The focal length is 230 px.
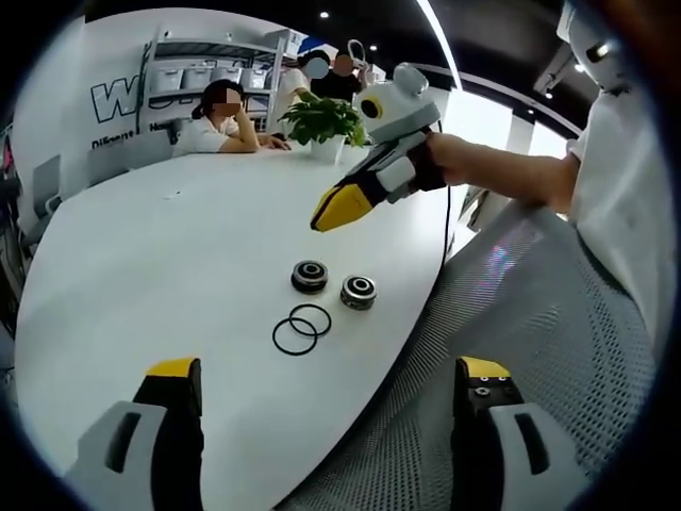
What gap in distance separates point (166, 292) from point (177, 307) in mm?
33

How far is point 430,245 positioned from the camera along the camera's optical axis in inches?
16.26

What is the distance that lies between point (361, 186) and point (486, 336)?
0.583 feet

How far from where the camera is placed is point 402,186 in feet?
0.64

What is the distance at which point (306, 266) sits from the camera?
0.879 feet

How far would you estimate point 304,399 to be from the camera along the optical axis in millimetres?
157

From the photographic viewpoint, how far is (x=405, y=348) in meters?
0.23

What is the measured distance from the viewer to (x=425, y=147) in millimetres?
181

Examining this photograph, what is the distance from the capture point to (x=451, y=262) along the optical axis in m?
0.35

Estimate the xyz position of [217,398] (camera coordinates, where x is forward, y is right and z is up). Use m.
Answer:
(0.138, -0.096, -0.113)

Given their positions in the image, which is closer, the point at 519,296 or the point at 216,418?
the point at 216,418

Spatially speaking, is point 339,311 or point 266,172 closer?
point 339,311

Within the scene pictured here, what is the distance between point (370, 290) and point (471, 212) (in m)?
0.89

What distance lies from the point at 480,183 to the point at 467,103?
5914 millimetres

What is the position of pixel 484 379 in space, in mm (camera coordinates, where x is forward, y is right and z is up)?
(73, 66, -54)

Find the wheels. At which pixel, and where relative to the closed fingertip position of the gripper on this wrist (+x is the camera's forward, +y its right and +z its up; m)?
(309, 277), offset (0.140, -0.034, 0.038)

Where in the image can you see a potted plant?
(324, 117)

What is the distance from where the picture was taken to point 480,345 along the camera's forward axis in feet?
0.54

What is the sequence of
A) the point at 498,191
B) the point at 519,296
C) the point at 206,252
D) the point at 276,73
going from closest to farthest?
the point at 519,296 → the point at 498,191 → the point at 206,252 → the point at 276,73

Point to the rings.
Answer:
(300, 328)
